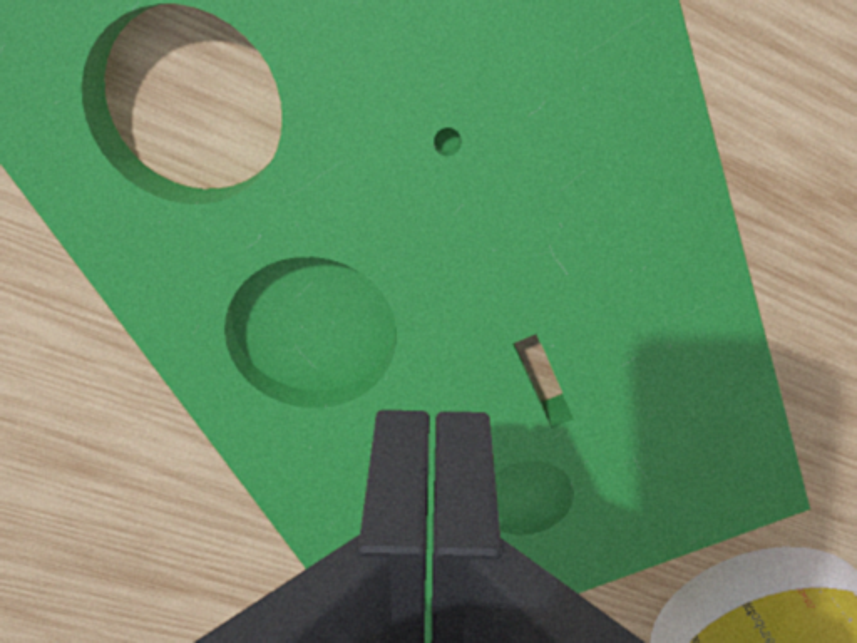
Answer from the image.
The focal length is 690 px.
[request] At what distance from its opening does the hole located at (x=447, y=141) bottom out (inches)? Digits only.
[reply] 0.2
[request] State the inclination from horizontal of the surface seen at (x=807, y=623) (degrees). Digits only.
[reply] 90
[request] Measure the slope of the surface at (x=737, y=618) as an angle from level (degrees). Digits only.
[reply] 90
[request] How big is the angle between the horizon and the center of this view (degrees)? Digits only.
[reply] 63
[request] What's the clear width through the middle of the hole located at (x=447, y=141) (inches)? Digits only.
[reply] 0.2
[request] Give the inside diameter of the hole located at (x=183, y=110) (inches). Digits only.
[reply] 1.4
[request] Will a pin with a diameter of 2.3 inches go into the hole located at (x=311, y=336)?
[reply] No
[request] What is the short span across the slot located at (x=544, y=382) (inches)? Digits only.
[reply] 0.2
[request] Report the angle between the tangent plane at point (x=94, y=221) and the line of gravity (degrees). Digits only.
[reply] 90
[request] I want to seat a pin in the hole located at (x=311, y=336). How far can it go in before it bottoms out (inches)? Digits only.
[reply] 0.3
